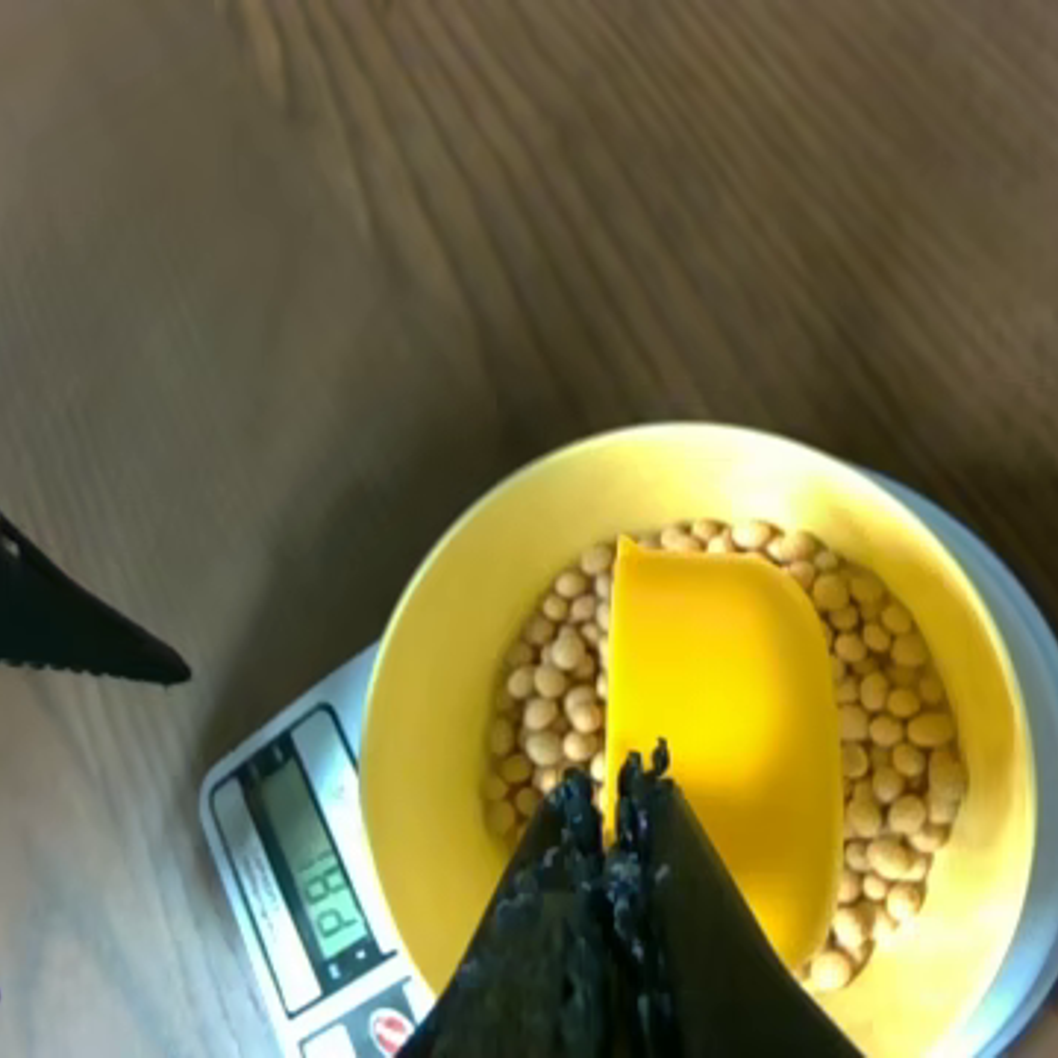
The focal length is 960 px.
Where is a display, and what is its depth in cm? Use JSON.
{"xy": [333, 915], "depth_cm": 25.6}
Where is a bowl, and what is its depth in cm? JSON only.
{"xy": [639, 480], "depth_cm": 19.0}
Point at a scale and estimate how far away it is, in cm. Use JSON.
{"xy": [345, 994], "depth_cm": 25.0}
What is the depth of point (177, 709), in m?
0.313
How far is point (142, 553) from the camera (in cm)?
33.2
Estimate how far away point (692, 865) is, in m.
0.075
